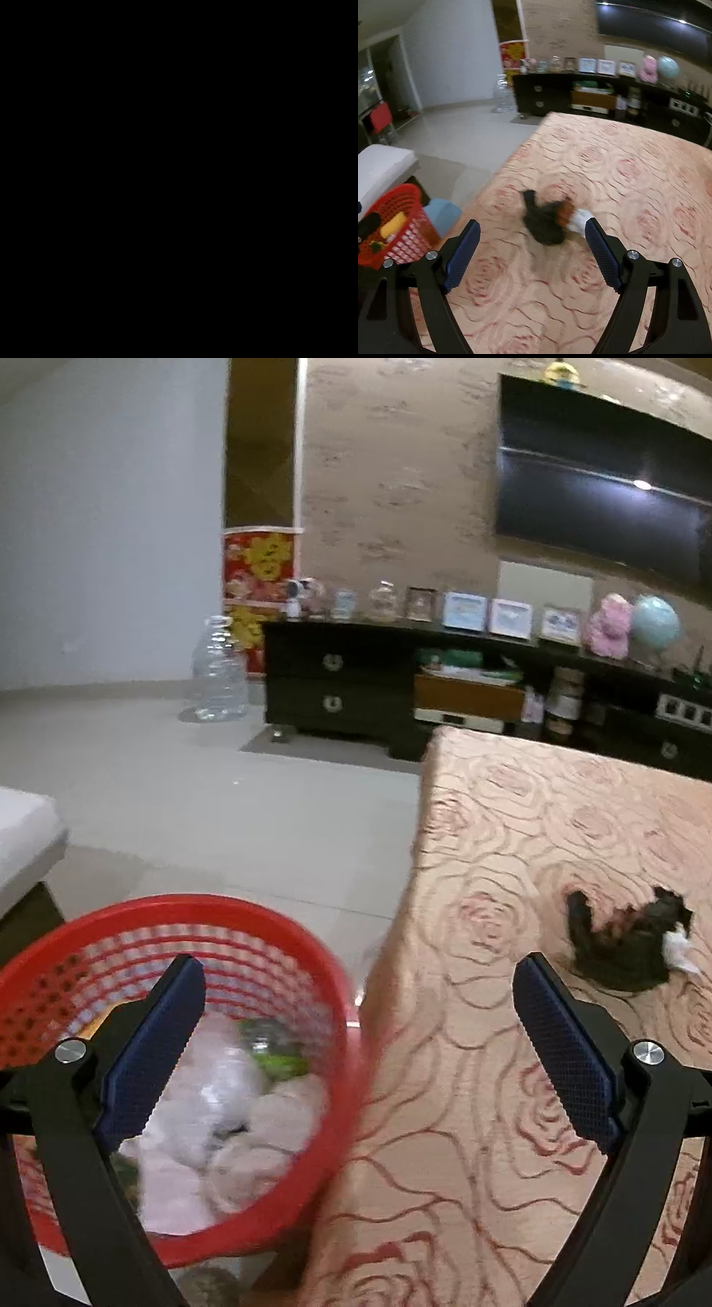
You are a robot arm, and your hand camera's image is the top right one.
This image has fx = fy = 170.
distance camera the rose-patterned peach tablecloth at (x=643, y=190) ~277 mm.
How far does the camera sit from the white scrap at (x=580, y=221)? ~226 mm.
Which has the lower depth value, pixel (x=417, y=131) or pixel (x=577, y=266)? Pixel (x=577, y=266).
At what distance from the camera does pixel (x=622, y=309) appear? ~40 mm.
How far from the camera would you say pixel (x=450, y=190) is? ~938 mm.
